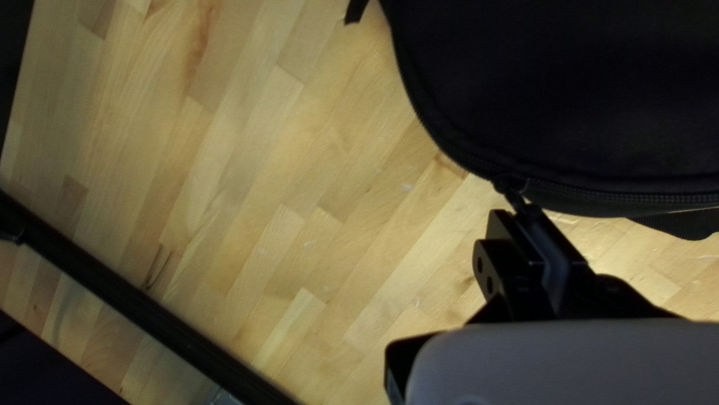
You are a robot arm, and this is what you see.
**Question:** What's the z-distance of point [32, 232] from the camera?
A) 11.0 cm
B) 21.0 cm
C) 40.0 cm
D) 76.2 cm
**Answer:** C

**Question:** What distance separates point [19, 203] from the camera?
A) 106.0 cm
B) 66.4 cm
C) 26.0 cm
D) 41.5 cm
**Answer:** D

**Question:** Work out whether point [192, 237] or point [125, 378] is the more distant one.
A) point [192, 237]
B) point [125, 378]
**Answer:** B

**Question:** Depth check: which is nearer the camera, point [42, 18] or point [55, 281]?
A) point [42, 18]
B) point [55, 281]
**Answer:** A

**Question:** How far back from the lens is point [618, 46]?
A) 11.2 cm
B) 15.7 cm
**Answer:** B

**Question:** Length of the straight line joining point [32, 232] and point [55, 281]?
A) 32.0 cm
B) 14.8 cm
C) 6.8 cm
D) 69.4 cm
**Answer:** C

